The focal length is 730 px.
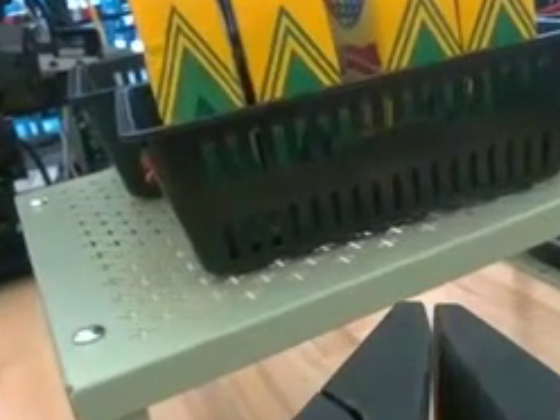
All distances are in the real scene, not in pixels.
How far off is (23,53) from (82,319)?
0.379m

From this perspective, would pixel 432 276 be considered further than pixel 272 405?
No

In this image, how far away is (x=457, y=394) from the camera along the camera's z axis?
8.4 cm

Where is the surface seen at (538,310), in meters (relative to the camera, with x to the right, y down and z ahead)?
(0.168, 0.065, 0.459)

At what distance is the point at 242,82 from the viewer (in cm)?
23.0

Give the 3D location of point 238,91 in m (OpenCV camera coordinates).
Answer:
(-0.012, -0.036, 0.229)

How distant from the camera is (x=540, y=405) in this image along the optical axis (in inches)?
2.76

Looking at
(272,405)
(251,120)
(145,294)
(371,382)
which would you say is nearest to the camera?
(371,382)

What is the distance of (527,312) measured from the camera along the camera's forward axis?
1.507 ft

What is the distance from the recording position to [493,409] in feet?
0.231

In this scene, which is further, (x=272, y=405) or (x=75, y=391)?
(x=272, y=405)

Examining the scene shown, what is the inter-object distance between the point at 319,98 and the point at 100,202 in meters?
0.163

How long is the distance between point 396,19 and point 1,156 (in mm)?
553

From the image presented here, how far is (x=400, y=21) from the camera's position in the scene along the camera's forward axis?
0.727 ft

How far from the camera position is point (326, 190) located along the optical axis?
23.1 centimetres

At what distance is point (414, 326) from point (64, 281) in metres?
0.193

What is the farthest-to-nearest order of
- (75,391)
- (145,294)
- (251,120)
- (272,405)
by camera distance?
(272,405), (145,294), (251,120), (75,391)

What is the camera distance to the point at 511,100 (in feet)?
0.752

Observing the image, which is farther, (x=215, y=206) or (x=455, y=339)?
(x=215, y=206)

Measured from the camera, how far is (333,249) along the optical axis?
0.777 feet

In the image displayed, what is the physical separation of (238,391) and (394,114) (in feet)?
0.896

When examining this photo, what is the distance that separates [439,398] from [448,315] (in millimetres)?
12

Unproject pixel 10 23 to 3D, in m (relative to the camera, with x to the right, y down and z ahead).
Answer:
(-0.198, -0.138, 0.569)
